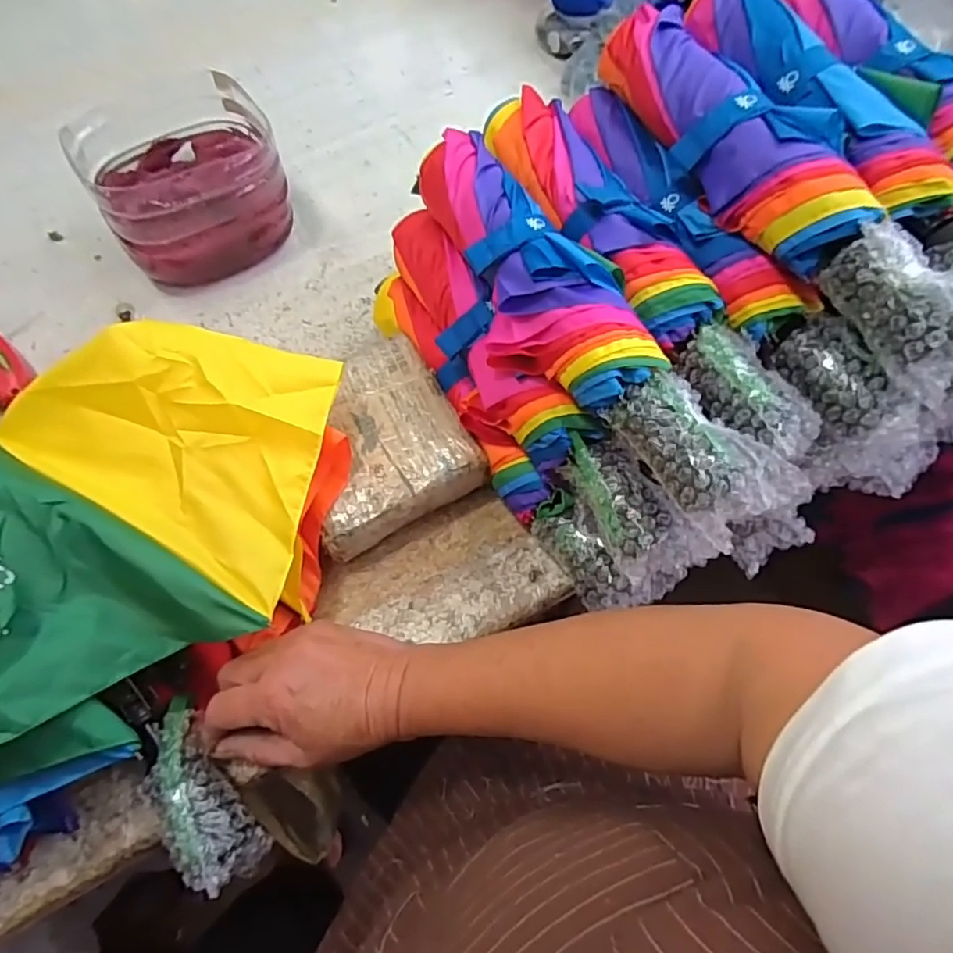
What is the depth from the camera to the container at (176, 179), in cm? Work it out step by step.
Edges: (149, 85), (232, 276)
True size across the view: about 18.8 cm
Size in pixels = sqrt((232 - 149)^2 + (276 - 85)^2) = 208 px
Focal length: about 600 px
Depth = focal length * true size / size in pixels = 600 * 18.8 / 208 = 54.2 cm
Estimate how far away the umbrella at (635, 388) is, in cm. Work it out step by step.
Edges: (446, 129), (806, 543)
True size across the view: about 31.9 cm
Size in pixels = sqrt((806 - 446)^2 + (543 - 129)^2) = 549 px
Depth = focal length * true size / size in pixels = 600 * 31.9 / 549 = 34.9 cm
